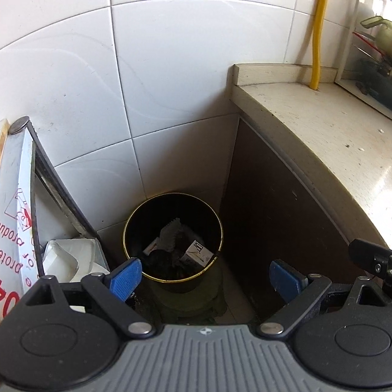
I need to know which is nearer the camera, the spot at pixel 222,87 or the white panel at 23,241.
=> white panel at 23,241
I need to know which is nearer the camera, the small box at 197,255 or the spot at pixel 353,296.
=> spot at pixel 353,296
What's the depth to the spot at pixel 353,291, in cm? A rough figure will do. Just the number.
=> 7
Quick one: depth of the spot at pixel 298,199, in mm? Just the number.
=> 344
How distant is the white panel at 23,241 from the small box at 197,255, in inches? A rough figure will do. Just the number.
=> 14
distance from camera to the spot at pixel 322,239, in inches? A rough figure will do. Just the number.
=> 12
